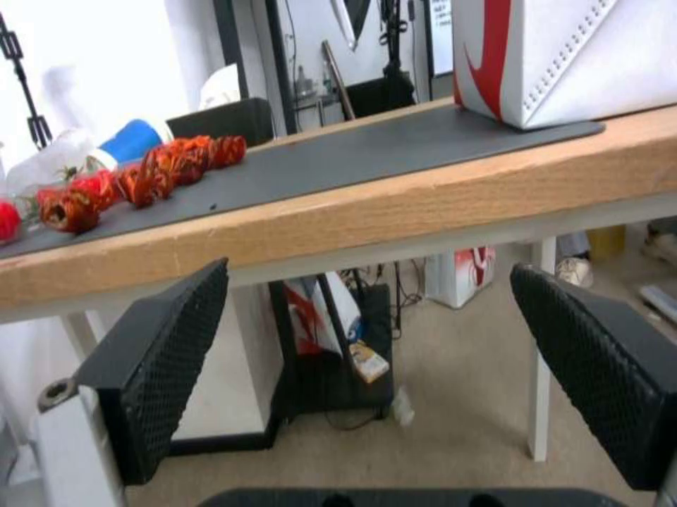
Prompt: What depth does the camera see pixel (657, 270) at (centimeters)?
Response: 146.9 cm

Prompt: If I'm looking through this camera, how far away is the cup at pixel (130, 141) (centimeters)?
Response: 56.0 cm

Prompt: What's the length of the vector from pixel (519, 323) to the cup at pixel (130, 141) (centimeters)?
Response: 138.8 cm

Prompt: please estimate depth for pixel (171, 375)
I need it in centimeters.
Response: 8.7 cm

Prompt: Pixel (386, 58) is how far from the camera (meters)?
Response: 2.630 m

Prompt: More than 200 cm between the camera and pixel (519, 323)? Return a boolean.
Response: false

